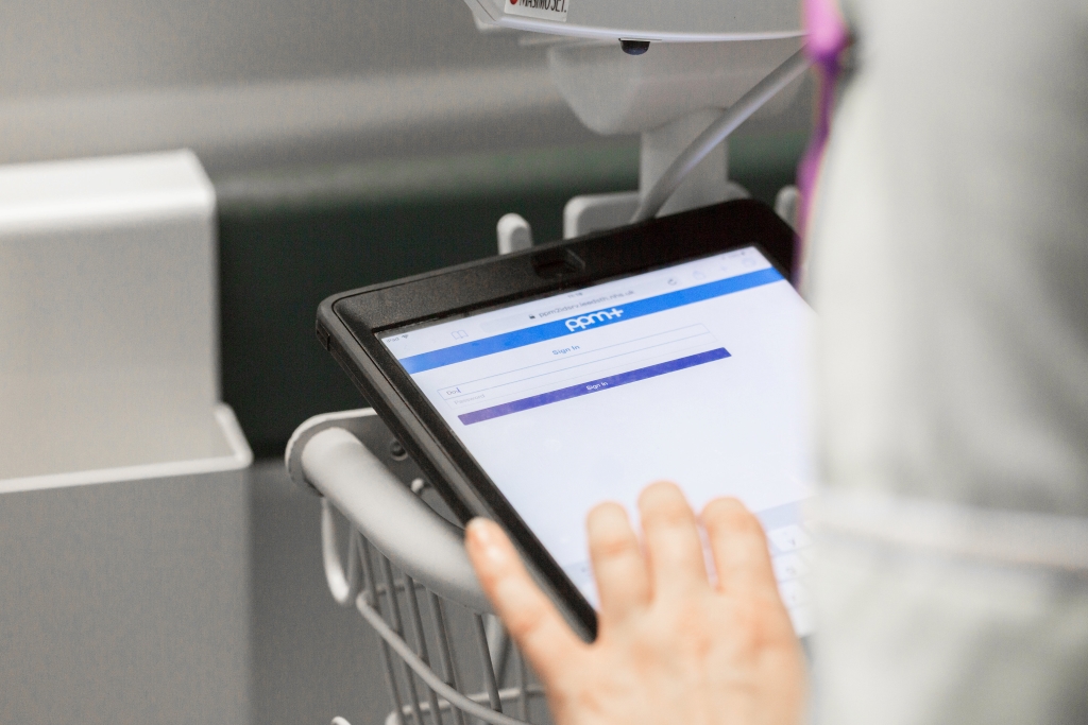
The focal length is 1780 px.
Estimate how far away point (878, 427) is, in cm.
36.3
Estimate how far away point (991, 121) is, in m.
0.351
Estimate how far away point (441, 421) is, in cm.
61.6
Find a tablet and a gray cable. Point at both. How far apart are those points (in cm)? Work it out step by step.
Tablet: pixel (596, 382), depth ≈ 64.0 cm
Gray cable: pixel (718, 133), depth ≈ 69.9 cm
Gap across the image ≈ 10.9 cm
Depth gap = 69.9 - 64.0 = 5.9 cm
Distance = √(gap across the image² + depth gap²) = √(10.9² + 5.9²) = 12.4 cm
